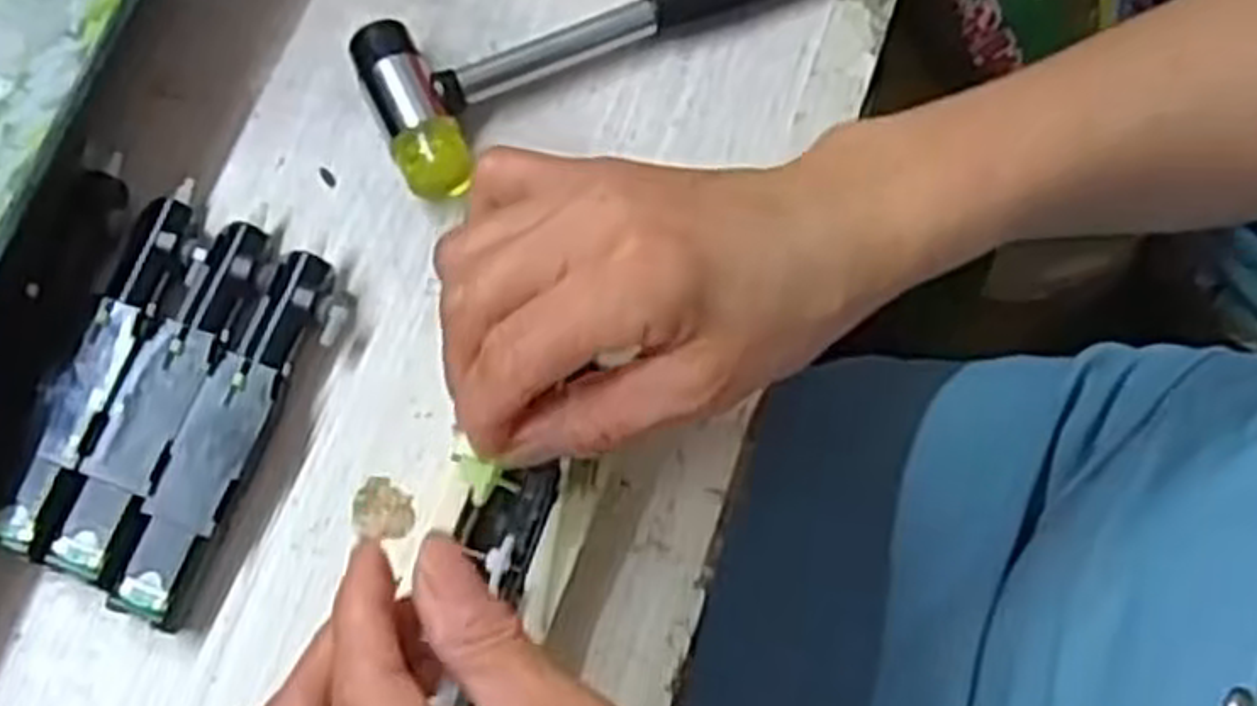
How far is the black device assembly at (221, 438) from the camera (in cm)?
37.9
